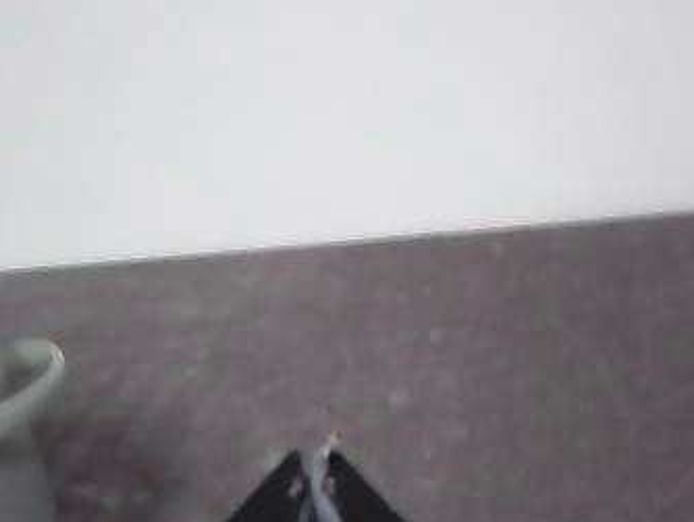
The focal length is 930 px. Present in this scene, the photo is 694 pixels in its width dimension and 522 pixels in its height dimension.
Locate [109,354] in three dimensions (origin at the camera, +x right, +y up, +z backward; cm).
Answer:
(-17.4, -6.9, -67.9)

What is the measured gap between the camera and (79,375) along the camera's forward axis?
0.653 metres

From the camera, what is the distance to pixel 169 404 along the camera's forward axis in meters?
0.596

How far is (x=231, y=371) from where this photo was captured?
62.6 cm

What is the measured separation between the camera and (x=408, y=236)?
809mm

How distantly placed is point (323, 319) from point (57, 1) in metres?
0.348

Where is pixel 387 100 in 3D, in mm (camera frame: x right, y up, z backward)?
(33, 130, -765)

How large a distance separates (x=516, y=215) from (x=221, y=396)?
0.320m

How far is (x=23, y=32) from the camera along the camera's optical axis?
0.784 m

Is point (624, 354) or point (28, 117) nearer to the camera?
point (624, 354)

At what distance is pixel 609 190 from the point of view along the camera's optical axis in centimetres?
76.7

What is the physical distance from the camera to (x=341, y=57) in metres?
0.755

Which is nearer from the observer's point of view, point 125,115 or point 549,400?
point 549,400

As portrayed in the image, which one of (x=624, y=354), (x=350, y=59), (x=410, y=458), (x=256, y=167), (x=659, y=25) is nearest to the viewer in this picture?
(x=410, y=458)

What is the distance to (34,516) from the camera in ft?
1.352

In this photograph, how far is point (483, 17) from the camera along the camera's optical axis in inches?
28.58

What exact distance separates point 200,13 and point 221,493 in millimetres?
418

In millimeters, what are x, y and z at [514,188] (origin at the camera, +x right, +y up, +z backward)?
(138, 60, -780)

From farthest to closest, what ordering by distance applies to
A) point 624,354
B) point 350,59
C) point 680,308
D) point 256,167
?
point 256,167, point 350,59, point 680,308, point 624,354

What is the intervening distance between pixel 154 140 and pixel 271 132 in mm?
104

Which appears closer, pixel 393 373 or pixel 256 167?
pixel 393 373

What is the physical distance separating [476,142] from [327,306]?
0.191 meters

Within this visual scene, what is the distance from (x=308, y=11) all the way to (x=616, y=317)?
337 millimetres
